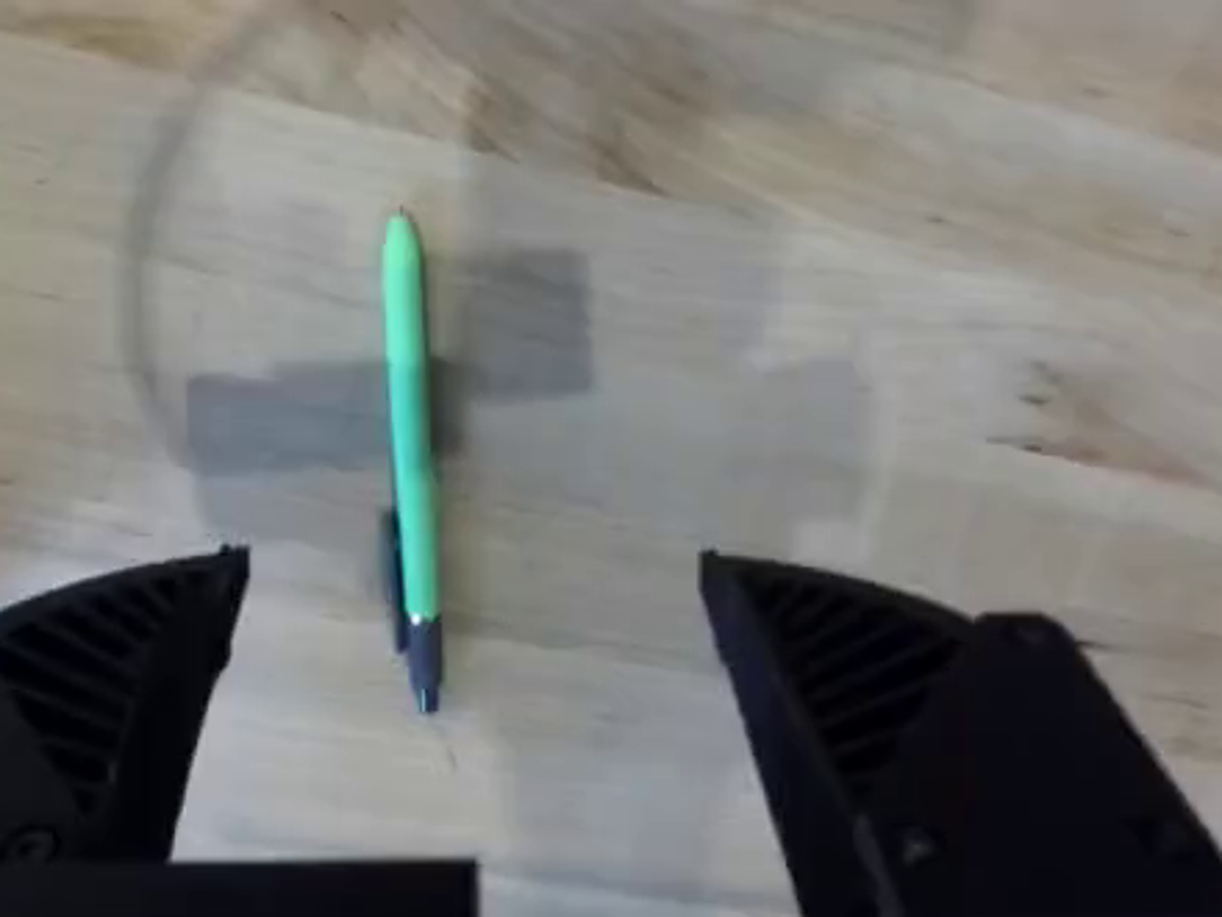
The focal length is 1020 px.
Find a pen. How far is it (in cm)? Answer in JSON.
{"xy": [412, 448], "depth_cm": 27.9}
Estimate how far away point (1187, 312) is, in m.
0.293
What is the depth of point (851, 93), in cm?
26.5
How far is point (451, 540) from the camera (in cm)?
29.9
